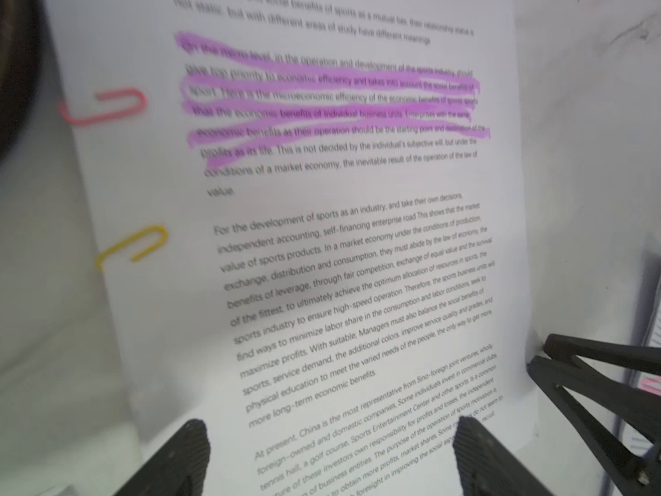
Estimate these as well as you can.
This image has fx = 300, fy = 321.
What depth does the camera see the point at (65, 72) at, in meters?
Roughly 0.088 m.
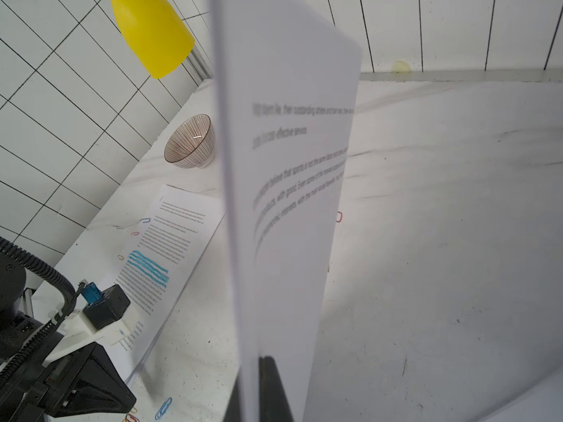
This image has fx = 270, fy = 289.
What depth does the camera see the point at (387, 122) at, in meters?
Roughly 0.401 m.
